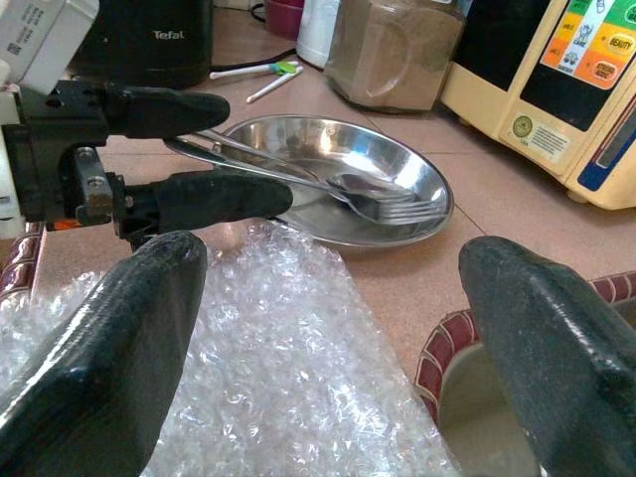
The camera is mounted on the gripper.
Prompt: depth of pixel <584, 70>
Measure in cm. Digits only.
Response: 31.0

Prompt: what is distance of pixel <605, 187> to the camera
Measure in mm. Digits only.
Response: 310

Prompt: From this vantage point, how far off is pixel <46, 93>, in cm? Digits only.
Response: 15.6

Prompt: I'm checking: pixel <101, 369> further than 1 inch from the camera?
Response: yes

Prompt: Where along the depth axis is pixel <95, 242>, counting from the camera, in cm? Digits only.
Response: 21.6

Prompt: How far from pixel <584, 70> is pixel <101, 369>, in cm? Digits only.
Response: 37.9

